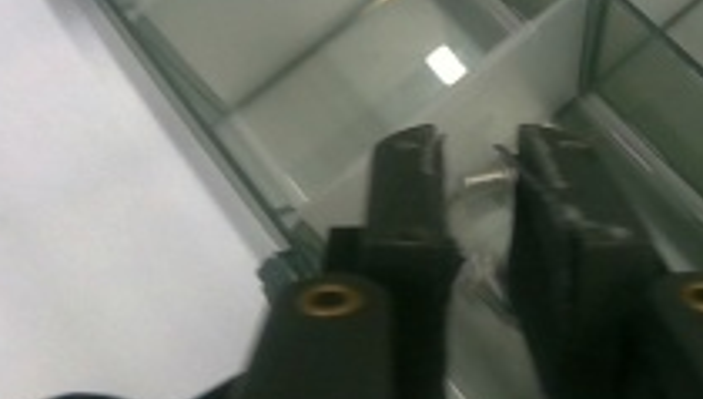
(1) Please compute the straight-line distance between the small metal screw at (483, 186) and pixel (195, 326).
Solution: My estimate is 7 centimeters.
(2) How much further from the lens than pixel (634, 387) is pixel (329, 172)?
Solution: Depth difference is 8 centimeters.
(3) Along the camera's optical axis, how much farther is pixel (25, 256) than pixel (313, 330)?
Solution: It's 10 centimeters farther away.
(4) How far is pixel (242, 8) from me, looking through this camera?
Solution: Looks like 14 centimeters.
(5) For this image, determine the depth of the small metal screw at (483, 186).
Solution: It's roughly 14 centimeters from the lens.
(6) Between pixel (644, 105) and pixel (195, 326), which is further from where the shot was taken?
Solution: It's pixel (195, 326).
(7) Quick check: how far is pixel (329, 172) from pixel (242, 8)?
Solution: Just about 4 centimeters.
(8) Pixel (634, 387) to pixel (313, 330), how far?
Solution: Looks like 3 centimeters.
